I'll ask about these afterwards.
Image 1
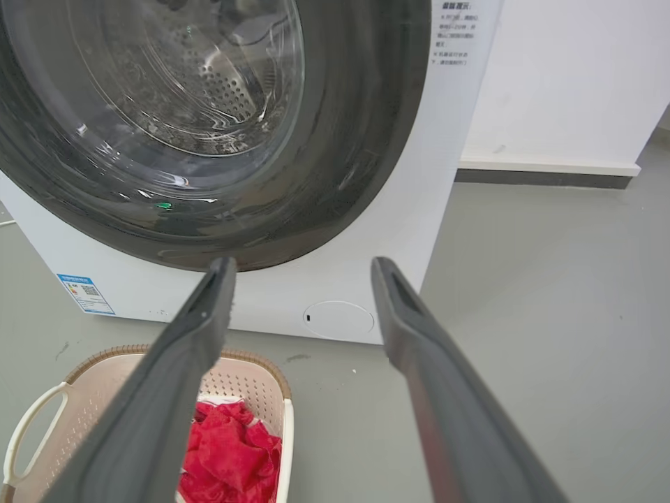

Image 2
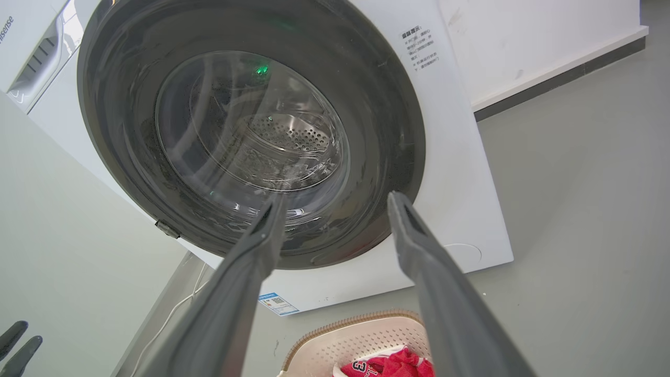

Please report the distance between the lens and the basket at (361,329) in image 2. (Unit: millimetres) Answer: 496 mm.
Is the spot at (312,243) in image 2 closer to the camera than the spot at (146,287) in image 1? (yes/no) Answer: Yes.
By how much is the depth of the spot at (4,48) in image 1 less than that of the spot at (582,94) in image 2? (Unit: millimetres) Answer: 472 mm.
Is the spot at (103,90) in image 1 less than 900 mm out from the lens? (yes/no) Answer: Yes.
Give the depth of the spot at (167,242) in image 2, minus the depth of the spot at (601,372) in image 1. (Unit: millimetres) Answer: 784 mm.
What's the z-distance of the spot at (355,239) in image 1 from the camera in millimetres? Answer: 448 mm.
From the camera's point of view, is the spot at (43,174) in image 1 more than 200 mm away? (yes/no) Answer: Yes.
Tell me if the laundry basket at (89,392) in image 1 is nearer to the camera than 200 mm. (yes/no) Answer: No.
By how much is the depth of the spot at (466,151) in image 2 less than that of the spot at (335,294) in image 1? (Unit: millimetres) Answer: 155 mm.
